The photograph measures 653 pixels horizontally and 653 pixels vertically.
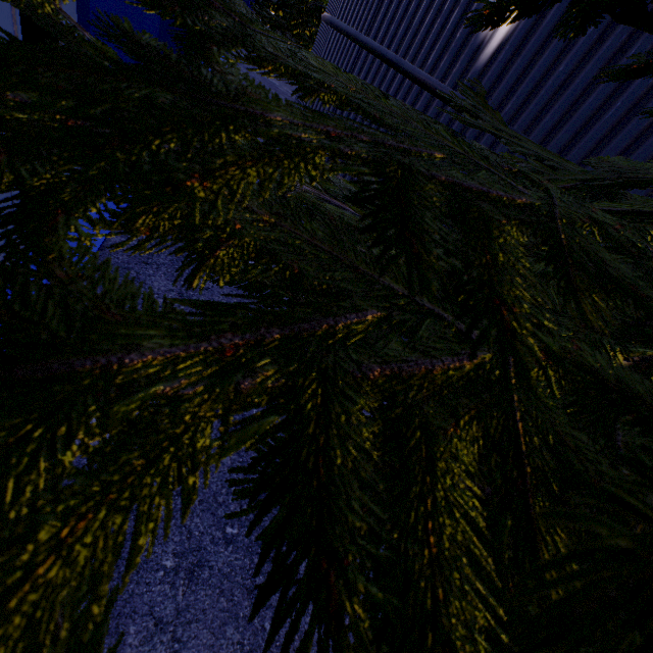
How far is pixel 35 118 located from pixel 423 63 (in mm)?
4200

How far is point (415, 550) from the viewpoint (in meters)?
0.42

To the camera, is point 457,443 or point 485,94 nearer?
point 457,443

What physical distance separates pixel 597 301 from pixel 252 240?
0.65 m

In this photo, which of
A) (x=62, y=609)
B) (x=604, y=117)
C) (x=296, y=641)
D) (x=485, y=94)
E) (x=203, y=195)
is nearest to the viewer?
(x=203, y=195)

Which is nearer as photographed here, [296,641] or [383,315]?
[383,315]

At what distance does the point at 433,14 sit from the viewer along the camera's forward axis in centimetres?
348

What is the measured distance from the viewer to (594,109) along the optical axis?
2607mm

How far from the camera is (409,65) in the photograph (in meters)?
3.72

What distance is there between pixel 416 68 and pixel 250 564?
4.99m

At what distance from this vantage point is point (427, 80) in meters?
3.51

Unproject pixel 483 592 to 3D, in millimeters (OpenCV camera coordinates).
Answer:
(202, 343, 422)

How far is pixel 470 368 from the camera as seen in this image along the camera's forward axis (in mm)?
661

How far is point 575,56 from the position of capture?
8.62ft

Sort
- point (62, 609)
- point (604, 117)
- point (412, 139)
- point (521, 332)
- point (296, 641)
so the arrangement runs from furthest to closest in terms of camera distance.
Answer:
1. point (604, 117)
2. point (296, 641)
3. point (412, 139)
4. point (62, 609)
5. point (521, 332)

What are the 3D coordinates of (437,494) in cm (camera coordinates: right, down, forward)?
(16, 25, 48)

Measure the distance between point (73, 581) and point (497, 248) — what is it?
715mm

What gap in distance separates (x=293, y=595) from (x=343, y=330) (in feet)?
1.26

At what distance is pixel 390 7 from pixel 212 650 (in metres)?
6.31

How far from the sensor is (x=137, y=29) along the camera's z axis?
4.50 meters

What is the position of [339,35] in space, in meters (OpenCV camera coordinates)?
(0.20, -4.49, 5.04)

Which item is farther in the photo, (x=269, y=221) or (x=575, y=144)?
(x=575, y=144)

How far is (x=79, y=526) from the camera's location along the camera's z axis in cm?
33
